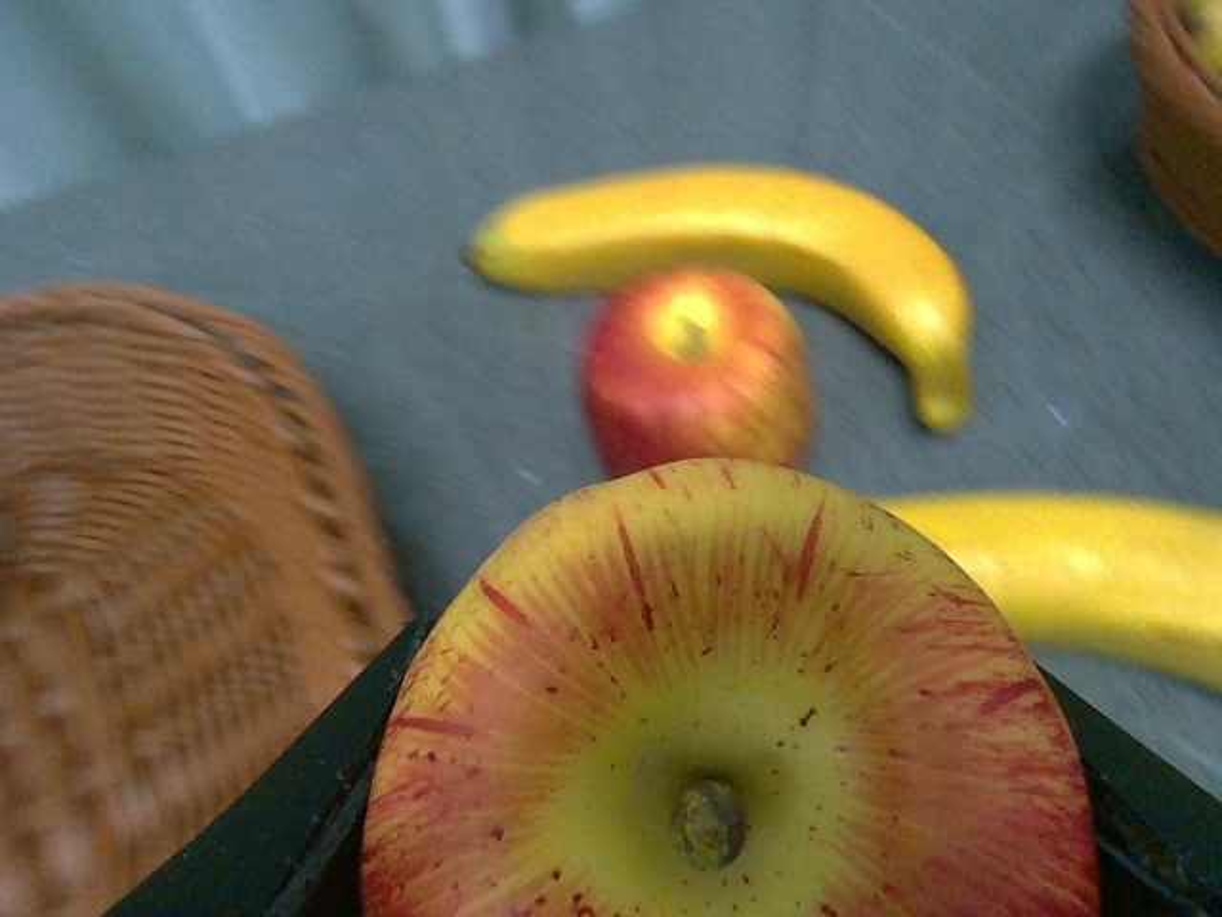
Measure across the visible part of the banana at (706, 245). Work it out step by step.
Actual size ≈ 16.0 cm
Edge pixels: (545, 191), (968, 334)
Size in the image = √((968 - 545)² + (334 - 191)²) = 447 px
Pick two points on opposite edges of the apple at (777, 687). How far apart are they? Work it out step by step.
Actual size ≈ 5.8 cm
Edge pixels: (401, 687), (1047, 687)
Size in the image = 1047 - 401 = 646 px
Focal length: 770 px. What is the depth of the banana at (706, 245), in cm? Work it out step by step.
Depth = focal length × actual size / size in the image = 770 × 16.0 / 447 = 27.6 cm
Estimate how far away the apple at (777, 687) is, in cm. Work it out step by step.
Depth = focal length × actual size / size in the image = 770 × 5.8 / 646 = 6.9 cm
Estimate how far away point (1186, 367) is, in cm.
25.0
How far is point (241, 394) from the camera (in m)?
0.206
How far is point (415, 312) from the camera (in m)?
0.307
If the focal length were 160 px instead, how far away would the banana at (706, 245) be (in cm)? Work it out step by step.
Depth = focal length × actual size / size in the image = 160 × 16.0 / 447 = 5.7 cm
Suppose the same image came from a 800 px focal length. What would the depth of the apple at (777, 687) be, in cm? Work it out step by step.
Depth = focal length × actual size / size in the image = 800 × 5.8 / 646 = 7.2 cm
